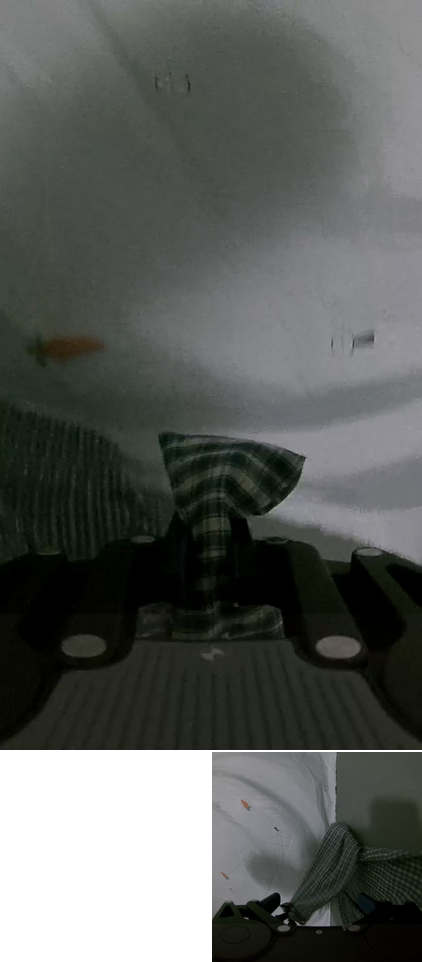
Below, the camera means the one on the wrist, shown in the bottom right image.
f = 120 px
Is it the spot at (263, 864) or the spot at (326, 805) that's closer to the camera? Use a full sentence.
The nearer to the camera, of the spot at (263, 864) and the spot at (326, 805), is the spot at (326, 805).
Checking: how far is the spot at (290, 869) from my camera right now? Use a full sentence.
The spot at (290, 869) appears at a camera distance of 621 mm.
please estimate depth for the spot at (234, 859)
Use a full sentence.
The range from the camera to the spot at (234, 859) is 566 mm.
What distance separates the spot at (237, 875) from the camera? Use a full sentence.
The distance between the lens and the spot at (237, 875) is 608 mm.
